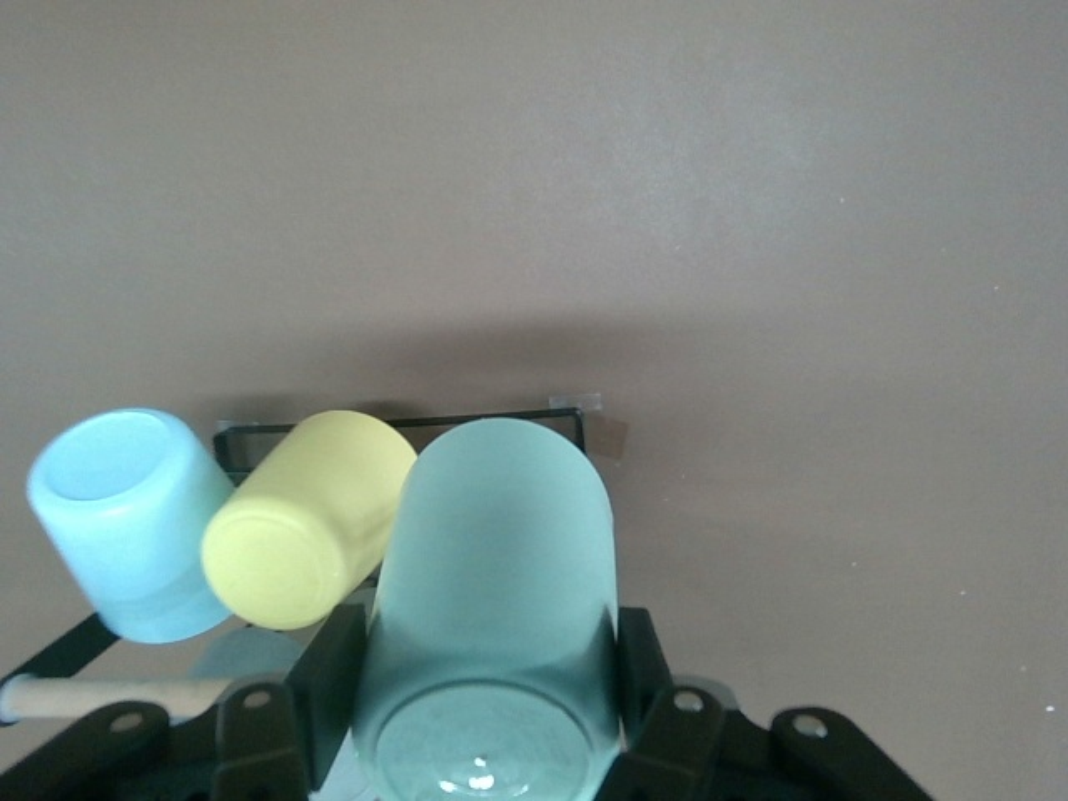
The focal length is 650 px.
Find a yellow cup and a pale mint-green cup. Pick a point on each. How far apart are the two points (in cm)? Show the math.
Yellow cup: at (309, 518), depth ≈ 24.3 cm
Pale mint-green cup: at (493, 551), depth ≈ 14.9 cm
Difference in the image plane ≈ 7.6 cm
Depth difference = 24.3 − 14.9 = 9.4 cm
Distance = √(difference in the image plane² + depth difference²) = √(7.6² + 9.4²) = 12.1 cm
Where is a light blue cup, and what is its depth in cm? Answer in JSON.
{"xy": [125, 518], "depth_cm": 24.4}
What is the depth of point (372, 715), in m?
0.128
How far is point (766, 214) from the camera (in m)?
0.348
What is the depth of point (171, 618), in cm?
27.0
